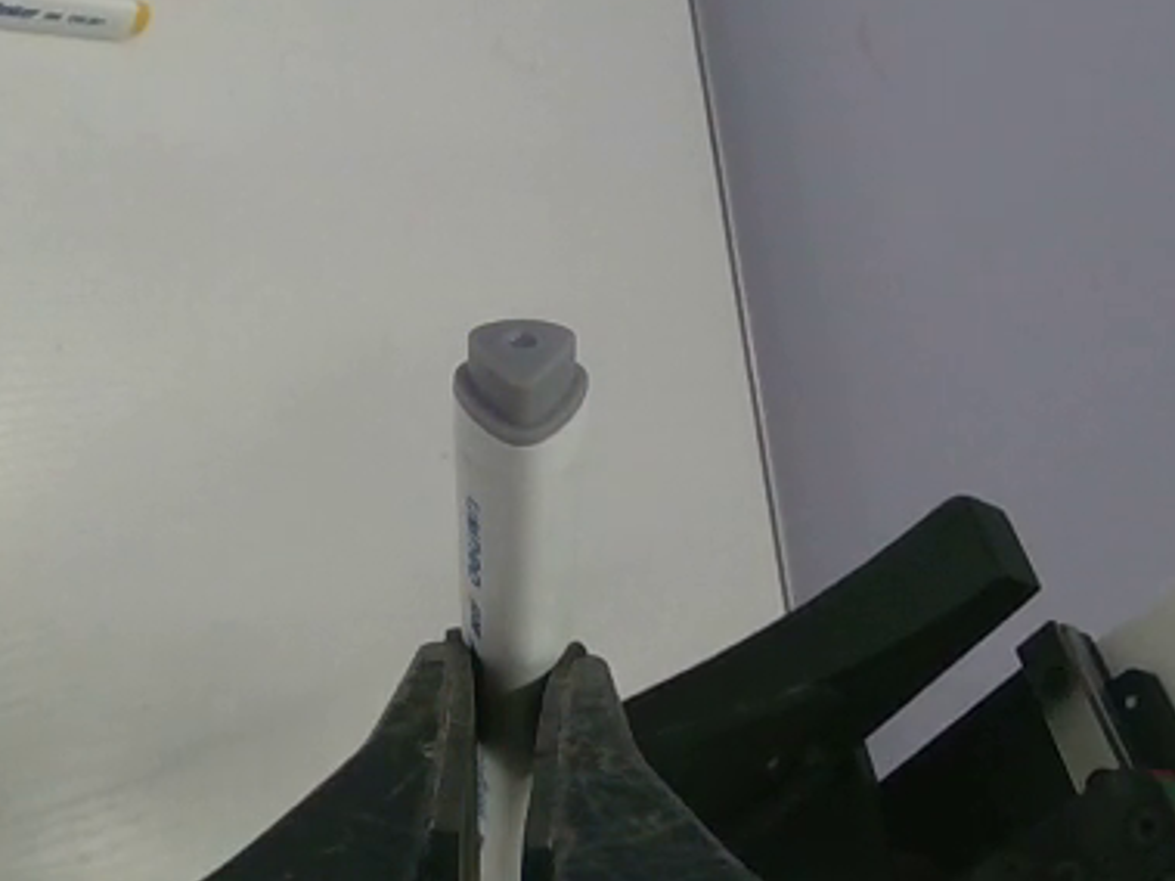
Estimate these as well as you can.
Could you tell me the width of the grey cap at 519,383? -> 12 millimetres
